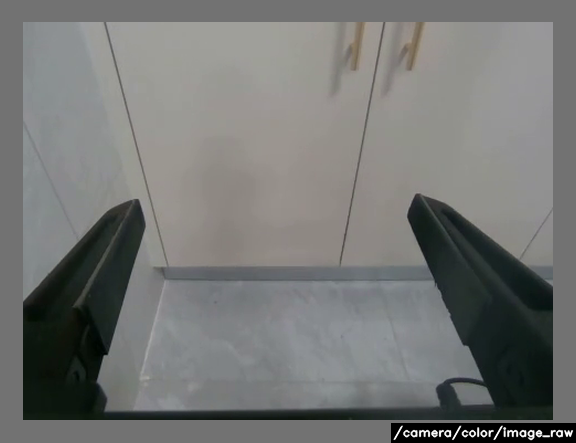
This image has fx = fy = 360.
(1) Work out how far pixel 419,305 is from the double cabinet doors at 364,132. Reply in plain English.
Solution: 0.485 meters or so.
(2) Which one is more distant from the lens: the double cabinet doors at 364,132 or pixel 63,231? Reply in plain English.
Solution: That's the double cabinet doors at 364,132.
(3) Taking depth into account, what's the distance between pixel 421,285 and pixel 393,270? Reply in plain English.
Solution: It's about 0.088 meters.
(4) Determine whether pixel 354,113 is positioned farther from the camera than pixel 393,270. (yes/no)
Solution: no
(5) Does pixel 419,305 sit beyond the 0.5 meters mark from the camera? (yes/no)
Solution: yes
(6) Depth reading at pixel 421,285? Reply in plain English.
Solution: About 0.953 meters.
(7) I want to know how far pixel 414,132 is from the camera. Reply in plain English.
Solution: Close to 0.639 meters.
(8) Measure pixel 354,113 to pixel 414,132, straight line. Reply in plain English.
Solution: Close to 0.114 meters.
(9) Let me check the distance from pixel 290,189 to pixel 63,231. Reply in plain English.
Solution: Approximately 0.395 meters.
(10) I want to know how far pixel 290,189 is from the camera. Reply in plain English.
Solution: 0.692 meters, roughly.
